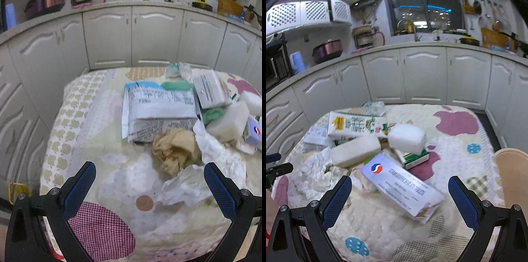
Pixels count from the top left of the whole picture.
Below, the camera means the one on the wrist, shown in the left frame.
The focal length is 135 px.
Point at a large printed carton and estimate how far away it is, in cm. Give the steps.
Position in the image: (158, 107)
Edges: (122, 112), (196, 112)
Size in pixels = 196 − 122 = 74 px
Physical size ≈ 10.2 cm
Depth = focal length × physical size ÷ size in pixels = 135 × 10.2 ÷ 74 = 18.6 cm
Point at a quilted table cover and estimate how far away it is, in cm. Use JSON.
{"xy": [90, 124], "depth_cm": 22.2}
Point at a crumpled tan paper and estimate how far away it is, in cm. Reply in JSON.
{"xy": [173, 148], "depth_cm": 15.5}
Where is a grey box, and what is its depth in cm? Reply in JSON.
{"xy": [210, 90], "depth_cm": 16.5}
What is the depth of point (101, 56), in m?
1.165
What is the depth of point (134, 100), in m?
0.170
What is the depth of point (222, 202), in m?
0.072
